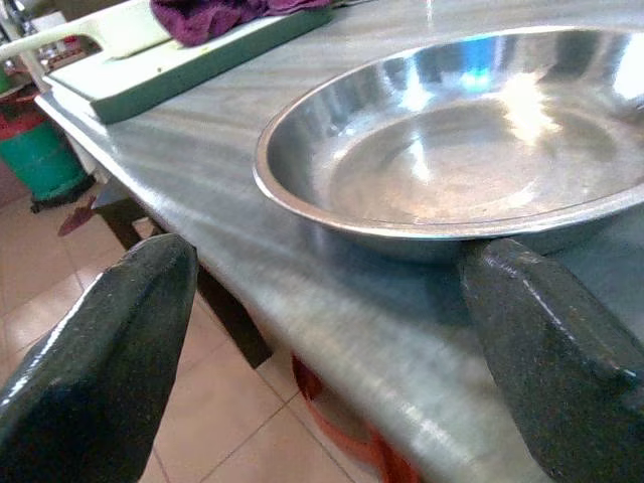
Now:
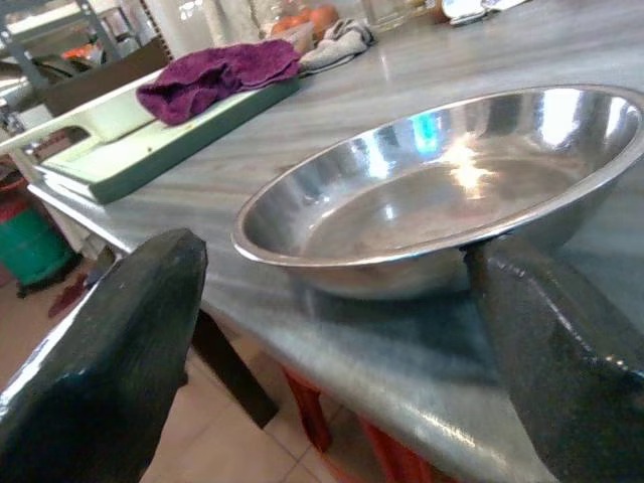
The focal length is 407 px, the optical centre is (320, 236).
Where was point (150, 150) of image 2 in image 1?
[160, 70]
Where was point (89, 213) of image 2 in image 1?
[90, 133]
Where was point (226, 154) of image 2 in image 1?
[242, 84]
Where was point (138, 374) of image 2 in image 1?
on the gripper
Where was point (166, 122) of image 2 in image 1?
[181, 41]
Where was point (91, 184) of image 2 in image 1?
[92, 101]
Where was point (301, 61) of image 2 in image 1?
out of view
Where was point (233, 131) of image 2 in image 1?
[253, 60]
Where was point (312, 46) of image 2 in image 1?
out of view
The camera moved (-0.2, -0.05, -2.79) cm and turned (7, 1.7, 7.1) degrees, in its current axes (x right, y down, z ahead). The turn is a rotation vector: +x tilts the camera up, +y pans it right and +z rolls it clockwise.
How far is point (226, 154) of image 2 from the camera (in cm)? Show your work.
Same point in image 1: (242, 84)
Lens distortion: small
Corrected for the turn = (242, 84) rotated by (-7, -1.7, -7.1) degrees = (218, 149)
Disparity in x = 218 - 226 = -8 px, too small to triangulate
Estimated depth ≈ 41.0 cm
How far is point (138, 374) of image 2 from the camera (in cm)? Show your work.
Same point in image 1: it moves with the camera, so can't triangulate
Estimated depth ≈ 6.3 cm
